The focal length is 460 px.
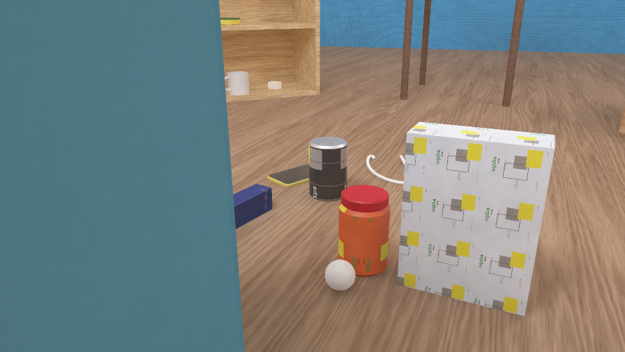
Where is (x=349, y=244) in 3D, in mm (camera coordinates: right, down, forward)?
(50, 91, 621)

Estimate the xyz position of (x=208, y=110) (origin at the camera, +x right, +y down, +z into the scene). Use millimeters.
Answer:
(-57, -36, 255)

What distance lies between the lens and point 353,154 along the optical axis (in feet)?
3.810

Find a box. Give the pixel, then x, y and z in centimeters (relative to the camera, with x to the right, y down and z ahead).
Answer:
(473, 212), at (18.8, 4.3, 54.1)

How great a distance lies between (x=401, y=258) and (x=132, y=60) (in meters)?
0.466

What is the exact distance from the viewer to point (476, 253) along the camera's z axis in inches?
21.83

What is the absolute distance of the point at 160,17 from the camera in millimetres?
220

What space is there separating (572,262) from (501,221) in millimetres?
224

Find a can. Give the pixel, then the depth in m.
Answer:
(327, 167), 0.857 m

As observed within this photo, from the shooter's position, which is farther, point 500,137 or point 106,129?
point 500,137

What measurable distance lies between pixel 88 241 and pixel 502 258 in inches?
18.43

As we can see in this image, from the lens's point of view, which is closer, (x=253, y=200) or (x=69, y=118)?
(x=69, y=118)

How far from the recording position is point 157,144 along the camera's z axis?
233mm

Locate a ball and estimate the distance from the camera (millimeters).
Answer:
(340,274), 586 millimeters

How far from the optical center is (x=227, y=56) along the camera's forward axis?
203.0 cm

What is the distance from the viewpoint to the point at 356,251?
2.031 feet

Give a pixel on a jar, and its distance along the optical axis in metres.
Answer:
[364,228], 0.605 metres

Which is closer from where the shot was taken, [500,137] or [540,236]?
[500,137]

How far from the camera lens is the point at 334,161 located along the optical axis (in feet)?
2.803

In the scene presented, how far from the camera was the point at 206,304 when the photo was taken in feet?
0.933

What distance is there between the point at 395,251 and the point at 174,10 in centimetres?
55.1
